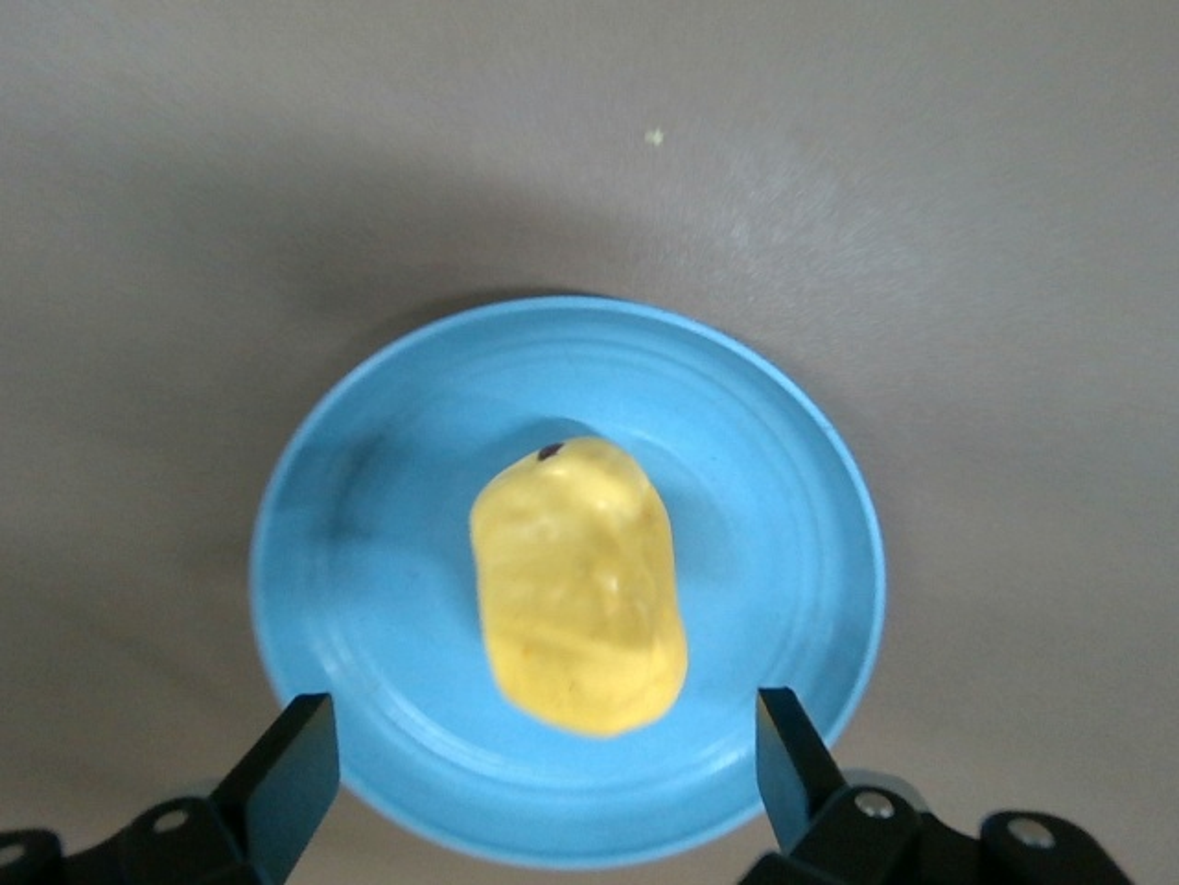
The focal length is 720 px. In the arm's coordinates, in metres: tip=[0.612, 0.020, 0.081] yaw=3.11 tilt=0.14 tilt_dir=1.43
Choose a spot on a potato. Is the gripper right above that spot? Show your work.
Potato: at (579, 583)
Going straight down, the gripper lands at: (554, 635)
Offset right in the image ≈ 0.008 m
Offset up in the image ≈ 0.014 m
Image right, in the arm's axes = (cos(yaw), sin(yaw)) = (cos(3.11), sin(3.11)) = (-1.000, 0.032)
Image up, in the arm's axes = (-sin(yaw), cos(yaw)) = (-0.032, -1.000)
Move = offset right × image right + offset up × image up = 0.008 × (-1.000, 0.032) + 0.014 × (-0.032, -1.000) = (-0.008, -0.014) m
New position = tip + move = (0.612, 0.020) + (-0.008, -0.014) = (0.604, 0.006) m
Length of the move = √((-0.008)² + (-0.014)²) = 0.016 m
Lined up (within 0.02 m)? 0.016 < 0.02, so yes
